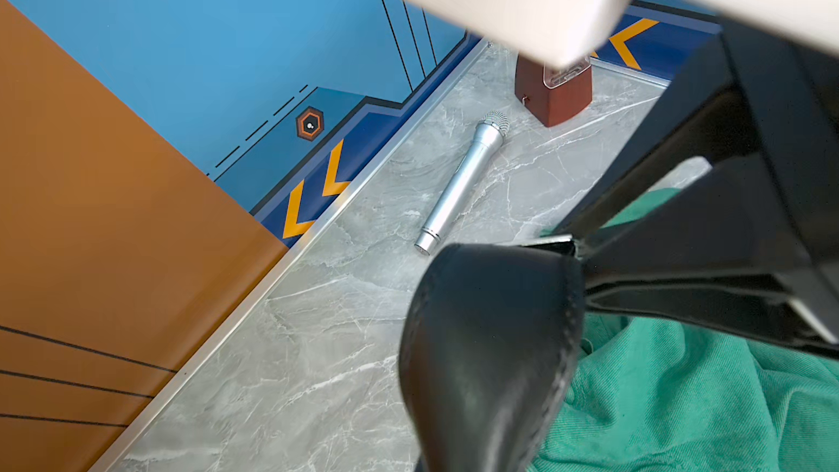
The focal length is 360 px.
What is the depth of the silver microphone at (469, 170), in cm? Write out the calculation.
Actual size ~ 24.6 cm
Edges: (425, 253), (501, 112)
Size in pixels = sqrt((501 - 425)**2 + (253 - 112)**2) = 160 px
Depth = focal length * actual size / size in pixels = 360 * 24.6 / 160 = 55.4 cm
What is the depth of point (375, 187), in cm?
57.8
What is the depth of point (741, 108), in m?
0.087
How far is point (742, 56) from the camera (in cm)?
8.1
